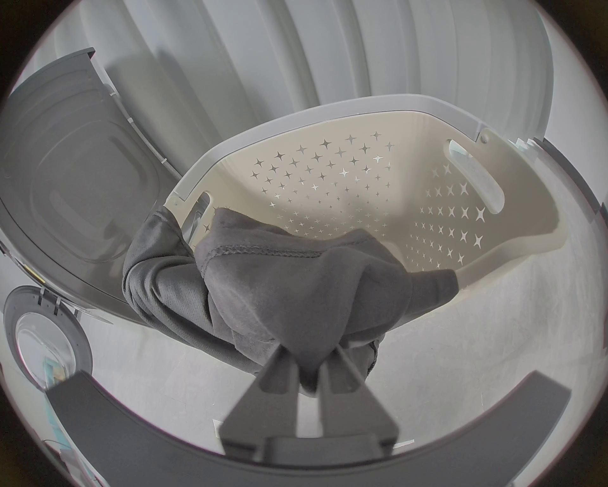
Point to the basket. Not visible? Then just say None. 380,164
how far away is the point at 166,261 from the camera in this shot 11.0 cm
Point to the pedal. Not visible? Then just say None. None
